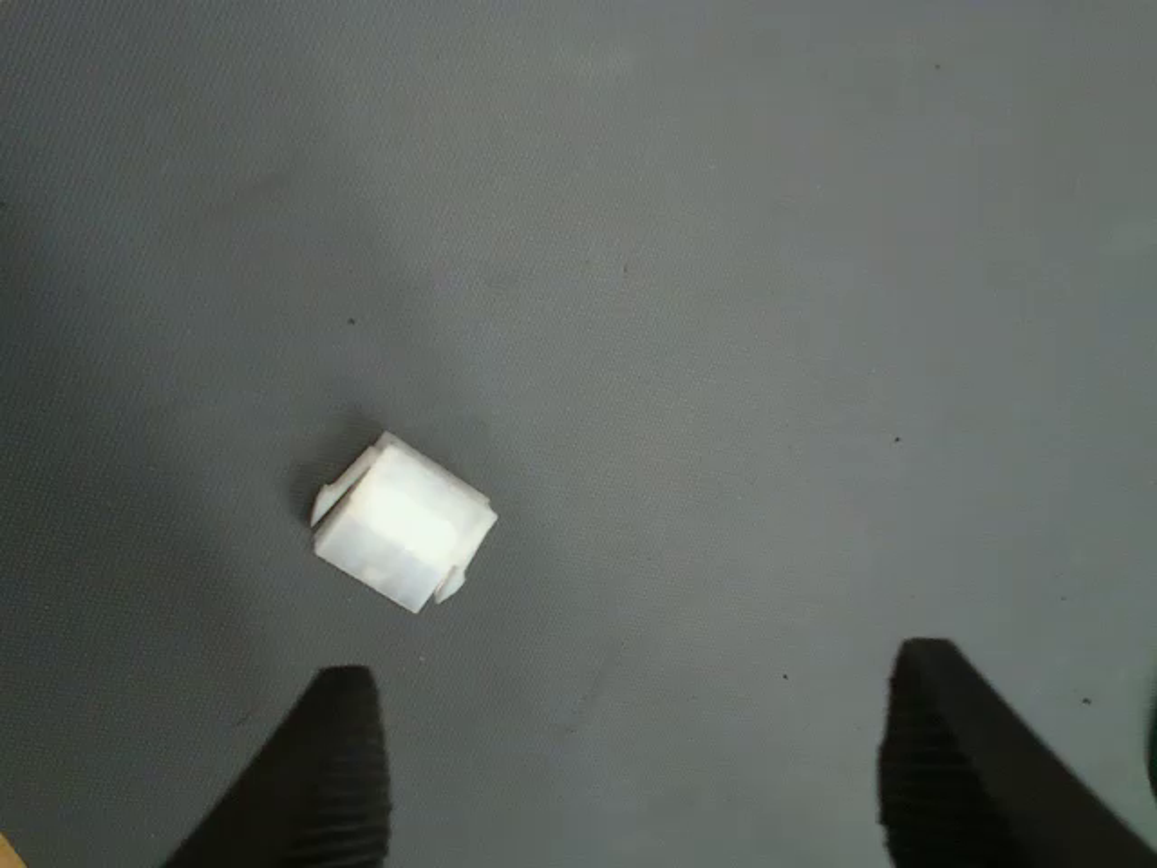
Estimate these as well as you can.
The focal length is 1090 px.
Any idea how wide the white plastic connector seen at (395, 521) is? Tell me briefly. About 2.9 centimetres.
